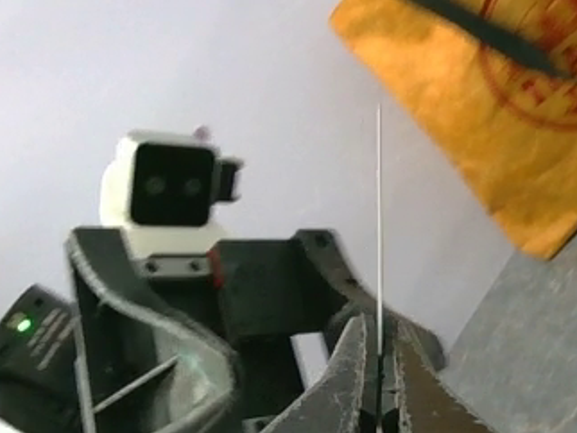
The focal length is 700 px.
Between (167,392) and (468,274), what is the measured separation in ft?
1.96

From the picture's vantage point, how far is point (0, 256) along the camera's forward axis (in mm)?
787

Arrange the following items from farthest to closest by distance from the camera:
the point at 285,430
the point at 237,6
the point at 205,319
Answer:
1. the point at 237,6
2. the point at 205,319
3. the point at 285,430

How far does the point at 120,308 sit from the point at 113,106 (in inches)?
21.28

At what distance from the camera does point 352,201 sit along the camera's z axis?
30.81 inches

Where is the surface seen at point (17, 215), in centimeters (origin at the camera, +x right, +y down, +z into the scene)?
(-28.1, 0.0, 78.1)

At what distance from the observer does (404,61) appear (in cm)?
63.6

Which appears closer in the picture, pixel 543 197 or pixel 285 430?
pixel 285 430

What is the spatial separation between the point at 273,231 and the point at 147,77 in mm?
207

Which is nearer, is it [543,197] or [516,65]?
[516,65]

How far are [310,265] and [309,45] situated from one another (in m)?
0.48

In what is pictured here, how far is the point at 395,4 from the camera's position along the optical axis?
0.60 metres

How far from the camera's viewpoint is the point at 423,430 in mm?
85

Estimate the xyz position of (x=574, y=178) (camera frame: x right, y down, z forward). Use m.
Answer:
(0.253, -0.035, 0.596)

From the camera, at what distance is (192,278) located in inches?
12.82

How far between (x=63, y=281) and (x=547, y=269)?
506mm

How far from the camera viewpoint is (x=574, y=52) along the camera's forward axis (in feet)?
1.78

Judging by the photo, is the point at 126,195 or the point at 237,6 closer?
the point at 126,195

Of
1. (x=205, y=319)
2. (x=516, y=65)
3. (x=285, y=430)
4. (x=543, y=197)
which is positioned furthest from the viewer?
(x=543, y=197)

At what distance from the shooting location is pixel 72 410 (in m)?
0.35

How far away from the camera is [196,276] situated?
0.33m

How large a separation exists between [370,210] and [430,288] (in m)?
0.12

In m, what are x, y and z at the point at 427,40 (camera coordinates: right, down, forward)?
(0.121, -0.153, 0.606)
